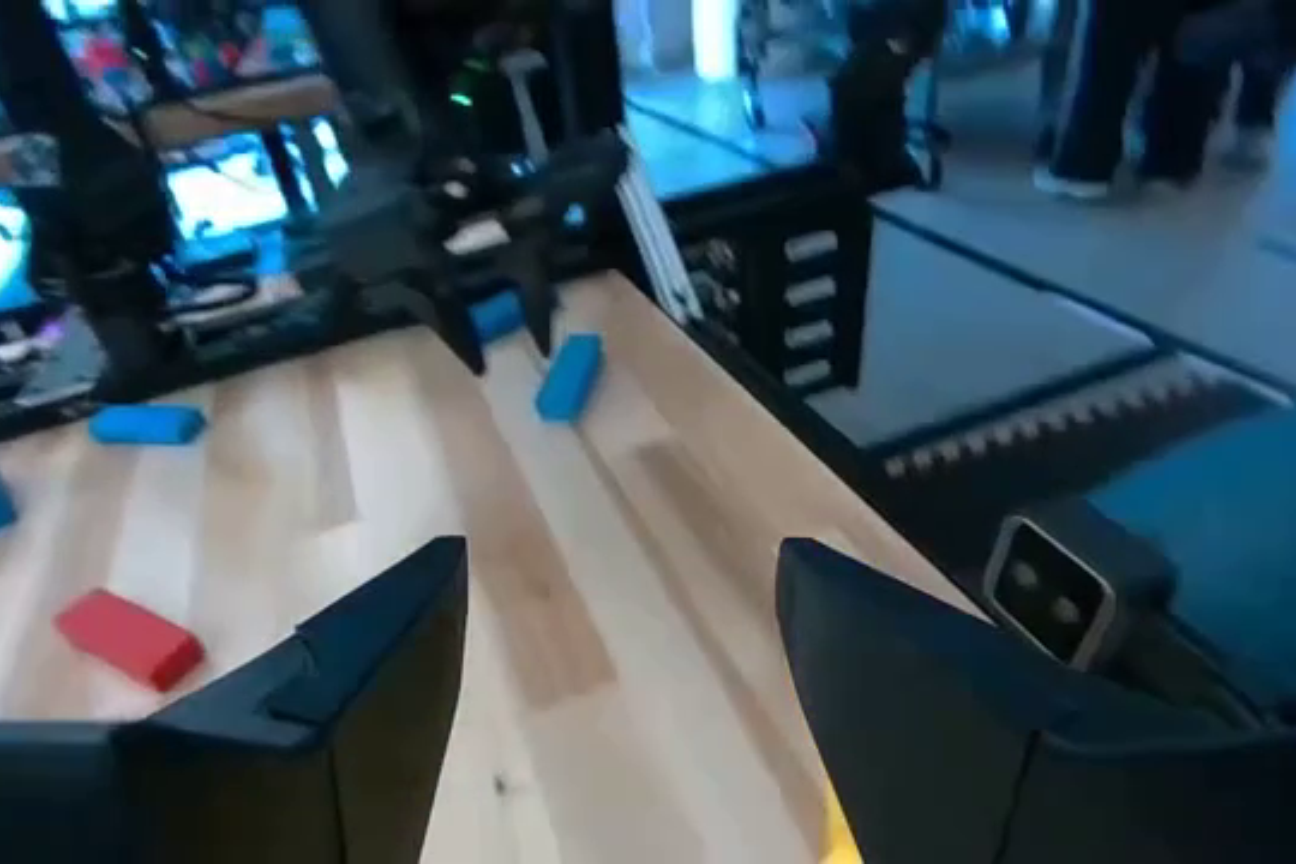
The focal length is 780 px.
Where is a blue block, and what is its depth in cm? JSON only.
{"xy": [567, 385], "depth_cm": 46.8}
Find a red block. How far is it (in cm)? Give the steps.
Position in the image: (109, 625)
Opposite edges: (115, 666), (143, 610)
Size in pixels = sqrt((143 - 115)^2 + (666 - 610)^2) = 63 px
True size ≈ 2.6 cm
Distance = focal length * true size / size in pixels = 780 * 2.6 / 63 = 32.2 cm
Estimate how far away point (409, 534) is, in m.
0.39
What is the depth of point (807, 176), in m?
0.64
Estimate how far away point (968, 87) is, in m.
3.47
